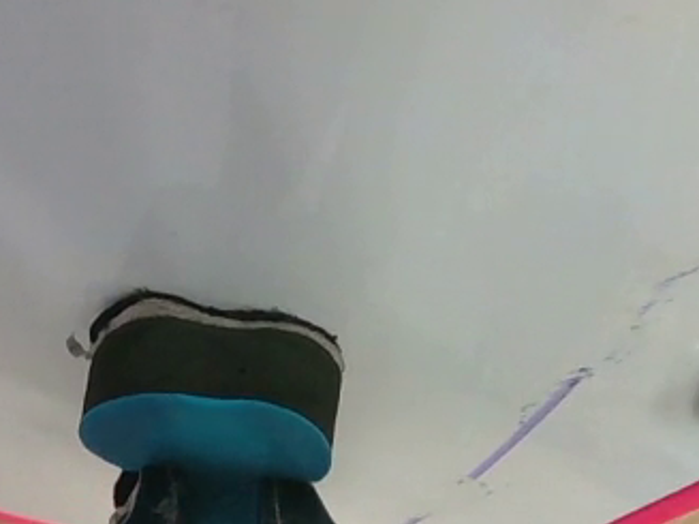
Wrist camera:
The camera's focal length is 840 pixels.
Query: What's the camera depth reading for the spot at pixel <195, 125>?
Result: 9.3 centimetres.
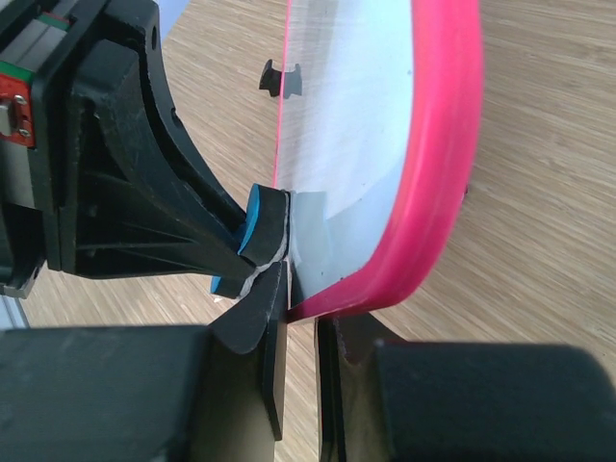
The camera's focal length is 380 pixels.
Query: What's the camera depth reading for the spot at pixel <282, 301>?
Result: 10.8 centimetres.
